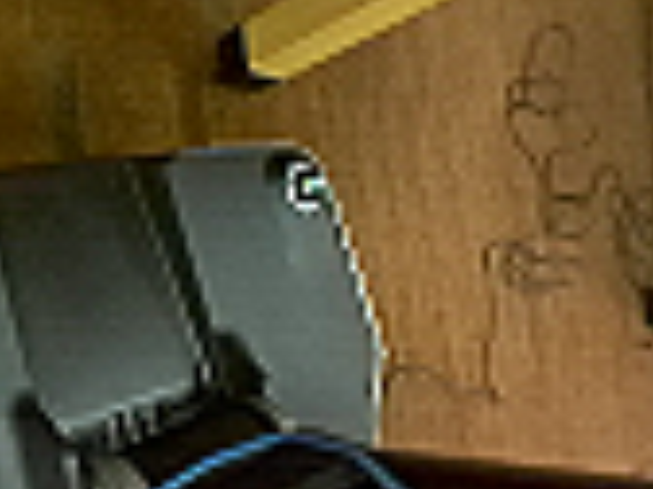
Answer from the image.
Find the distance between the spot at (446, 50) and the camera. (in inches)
61.5 in.
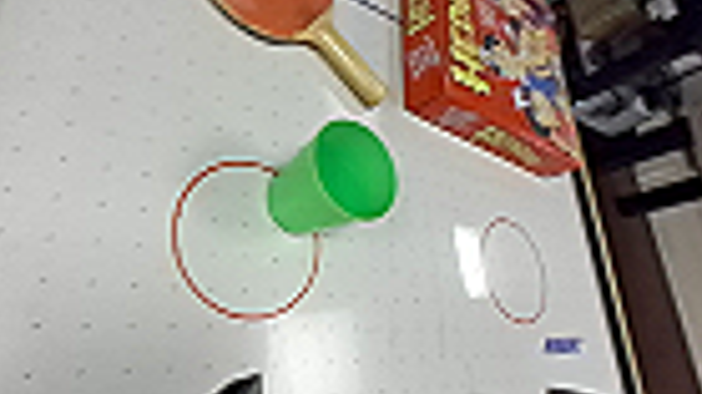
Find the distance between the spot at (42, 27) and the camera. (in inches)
11.9 in.
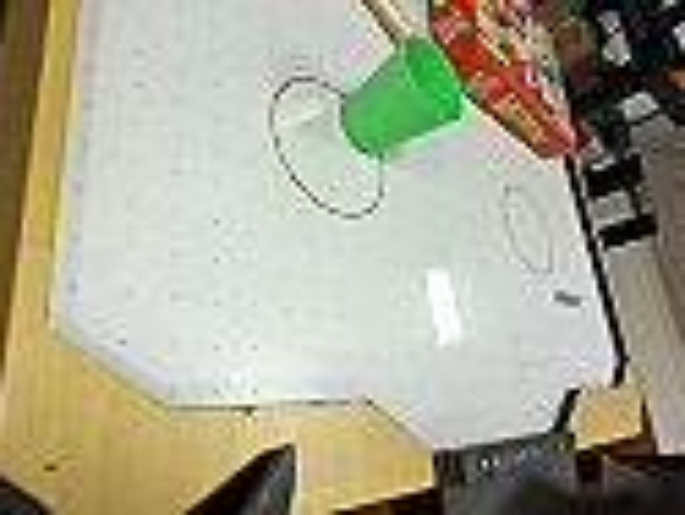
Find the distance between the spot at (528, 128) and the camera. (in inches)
27.2 in.
